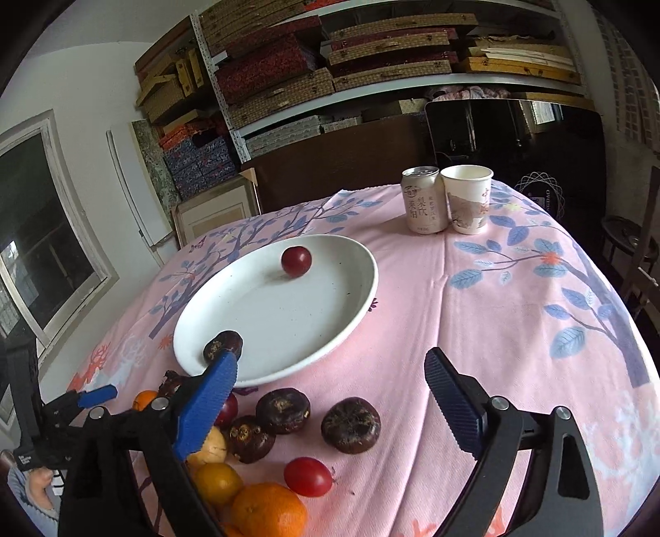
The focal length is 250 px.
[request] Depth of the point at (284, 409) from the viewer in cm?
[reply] 16.7 centimeters
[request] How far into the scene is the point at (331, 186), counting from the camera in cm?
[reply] 111.8 centimeters
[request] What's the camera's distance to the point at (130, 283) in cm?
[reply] 109.7 centimeters
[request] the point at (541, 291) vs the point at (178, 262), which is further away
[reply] the point at (178, 262)
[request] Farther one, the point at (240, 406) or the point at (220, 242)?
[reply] the point at (220, 242)
